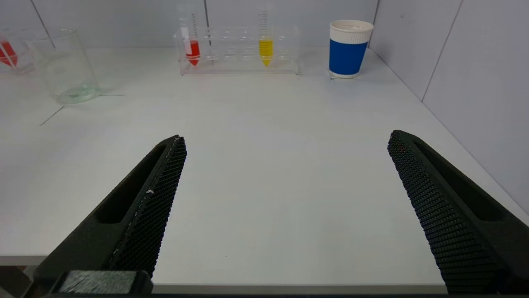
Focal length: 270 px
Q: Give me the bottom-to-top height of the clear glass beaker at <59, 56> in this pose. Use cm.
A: 10.4cm.
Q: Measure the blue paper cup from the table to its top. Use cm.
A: 8.9cm.
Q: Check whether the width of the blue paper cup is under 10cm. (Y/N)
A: Y.
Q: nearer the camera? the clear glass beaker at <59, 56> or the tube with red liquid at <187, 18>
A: The clear glass beaker.
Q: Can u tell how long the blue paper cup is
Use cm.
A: 10.9cm.
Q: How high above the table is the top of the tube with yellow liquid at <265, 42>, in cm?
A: 8.7cm.
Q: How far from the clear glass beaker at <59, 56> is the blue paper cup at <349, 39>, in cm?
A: 46.3cm.
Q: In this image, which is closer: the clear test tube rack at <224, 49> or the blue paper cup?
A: The blue paper cup.
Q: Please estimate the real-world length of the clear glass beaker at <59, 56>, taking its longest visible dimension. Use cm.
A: 13.1cm.
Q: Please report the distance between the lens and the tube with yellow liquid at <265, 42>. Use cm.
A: 50.9cm.
